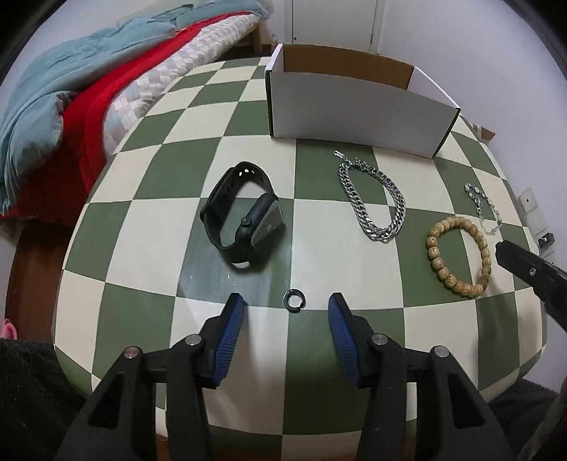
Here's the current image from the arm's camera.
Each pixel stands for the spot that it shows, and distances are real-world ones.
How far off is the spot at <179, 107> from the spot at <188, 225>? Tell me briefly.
That's roughly 21 cm.
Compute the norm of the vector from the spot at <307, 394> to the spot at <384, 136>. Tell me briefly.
Straight line: 22 cm.
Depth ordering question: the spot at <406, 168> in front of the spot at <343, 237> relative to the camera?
no
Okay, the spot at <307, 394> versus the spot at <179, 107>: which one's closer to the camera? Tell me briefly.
The spot at <307, 394>, I think.
